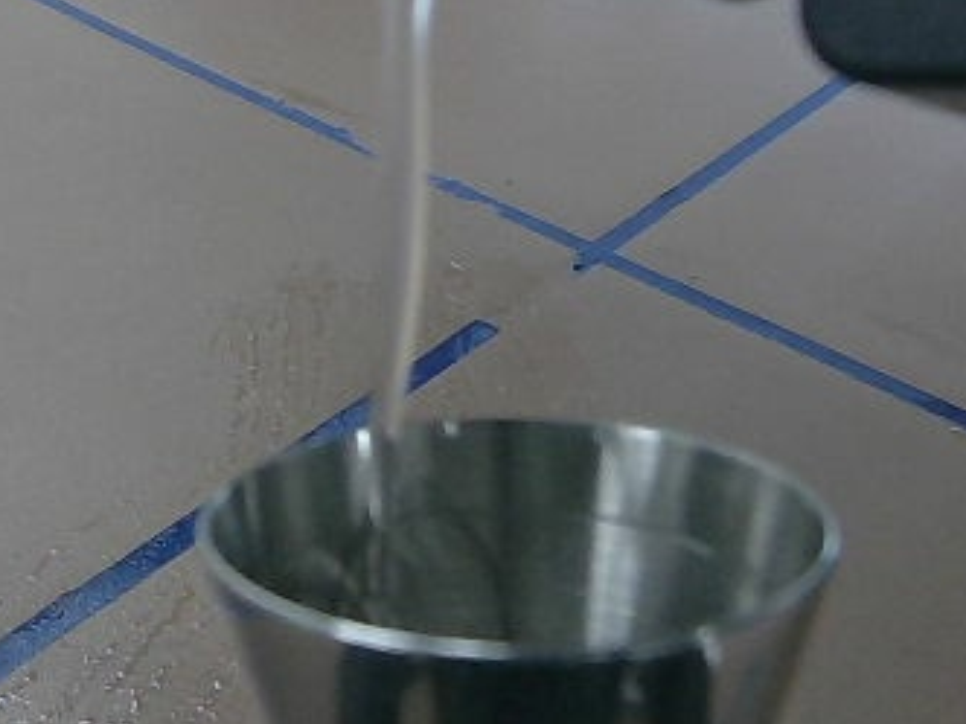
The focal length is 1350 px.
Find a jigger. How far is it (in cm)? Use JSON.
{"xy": [577, 705], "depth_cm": 15.0}
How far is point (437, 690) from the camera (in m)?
0.151
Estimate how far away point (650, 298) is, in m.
0.511
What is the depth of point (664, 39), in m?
0.735
